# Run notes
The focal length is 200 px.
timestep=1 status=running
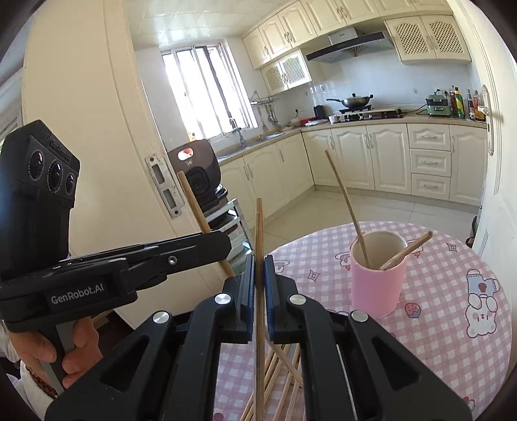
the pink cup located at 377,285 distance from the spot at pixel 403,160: 1.74 metres
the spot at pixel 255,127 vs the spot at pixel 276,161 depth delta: 0.46 metres
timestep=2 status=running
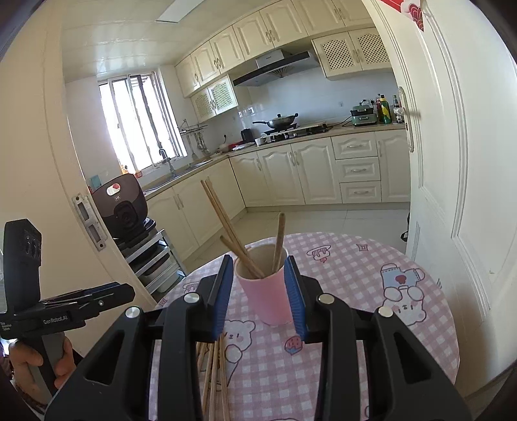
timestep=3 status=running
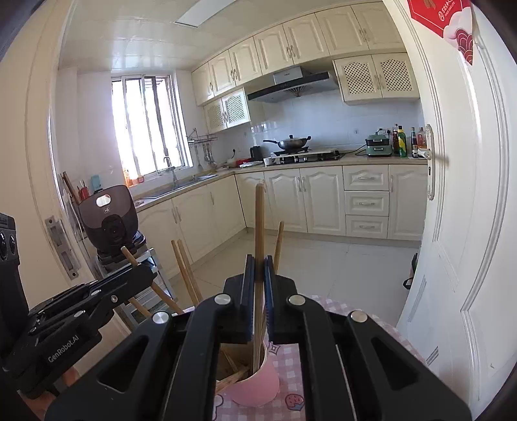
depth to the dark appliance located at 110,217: 0.69 metres
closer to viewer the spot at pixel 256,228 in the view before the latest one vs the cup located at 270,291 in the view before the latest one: The cup located at 270,291 in the view before the latest one
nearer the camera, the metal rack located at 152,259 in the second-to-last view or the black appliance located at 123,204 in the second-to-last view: The black appliance
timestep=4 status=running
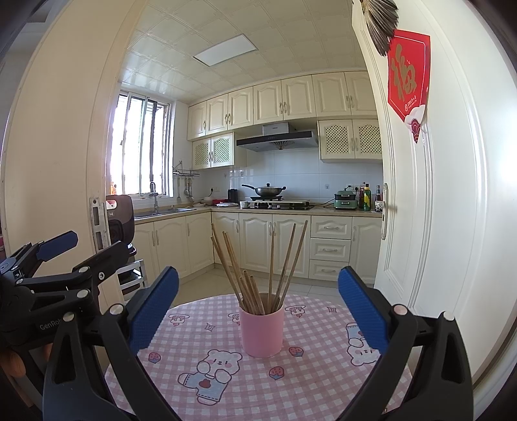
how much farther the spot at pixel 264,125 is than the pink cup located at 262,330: 1.92 metres
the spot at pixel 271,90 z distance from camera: 2.05 metres
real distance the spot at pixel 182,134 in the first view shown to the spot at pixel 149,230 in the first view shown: 1.81 metres
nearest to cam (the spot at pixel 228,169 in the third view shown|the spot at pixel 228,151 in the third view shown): The spot at pixel 228,169 in the third view shown
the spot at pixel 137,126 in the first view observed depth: 0.33 metres
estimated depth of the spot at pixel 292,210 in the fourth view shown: 2.08 metres
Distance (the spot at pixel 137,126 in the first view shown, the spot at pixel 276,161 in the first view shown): 1.74 metres
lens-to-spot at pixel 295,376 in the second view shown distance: 0.19 metres
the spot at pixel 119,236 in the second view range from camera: 0.78 metres
